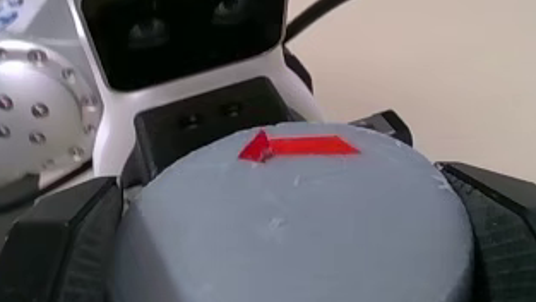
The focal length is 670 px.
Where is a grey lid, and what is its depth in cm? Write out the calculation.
Location: (290, 292)
Endpoints: (112, 279), (470, 279)
Size in pixels = 470 - 112 = 358 px
True size: about 4.4 cm
Distance = focal length * true size / size in pixels = 670 * 4.4 / 358 = 8.2 cm
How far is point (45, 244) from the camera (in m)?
0.074
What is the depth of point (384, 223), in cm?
8.3
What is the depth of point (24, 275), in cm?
6.9
